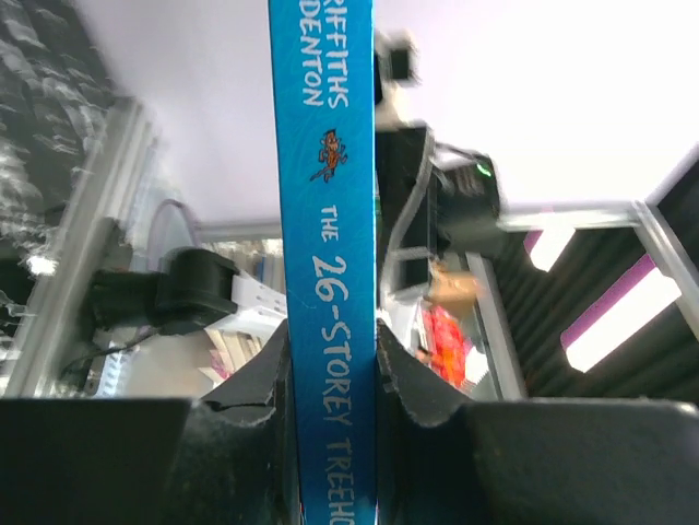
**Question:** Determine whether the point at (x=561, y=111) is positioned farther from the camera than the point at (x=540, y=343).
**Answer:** Nope.

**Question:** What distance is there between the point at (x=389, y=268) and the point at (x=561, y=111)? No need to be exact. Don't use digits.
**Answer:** Twenty-three inches.

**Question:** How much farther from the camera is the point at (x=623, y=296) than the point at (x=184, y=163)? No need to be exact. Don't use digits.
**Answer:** Seventy-two inches.

